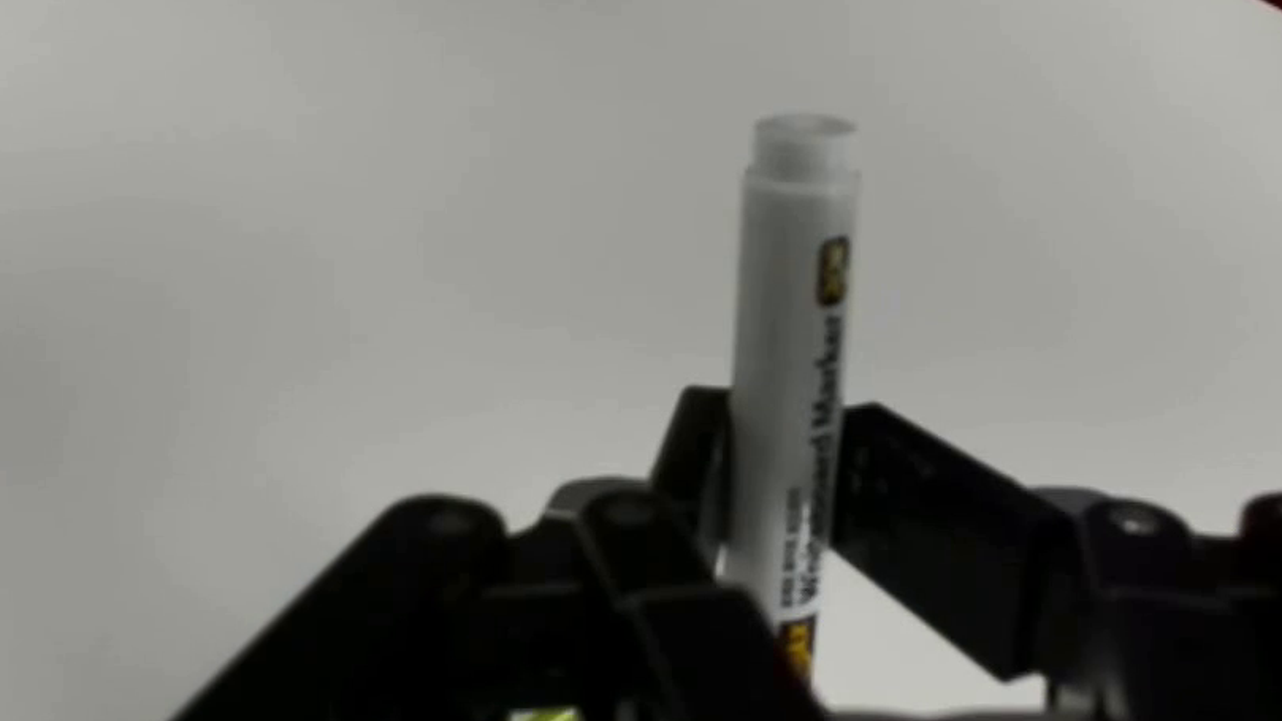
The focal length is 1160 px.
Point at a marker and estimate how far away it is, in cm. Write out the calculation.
Location: (799, 197)
Edge pixels: (731, 391), (841, 399)
Apparent span = sqrt((841 - 731)^2 + (399 - 391)^2) = 110 px
True span: about 1.4 cm
Depth = focal length * true span / apparent span = 1160 * 1.4 / 110 = 14.8 cm
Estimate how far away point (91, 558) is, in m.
0.26
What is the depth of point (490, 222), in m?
0.32
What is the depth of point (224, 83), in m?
0.32
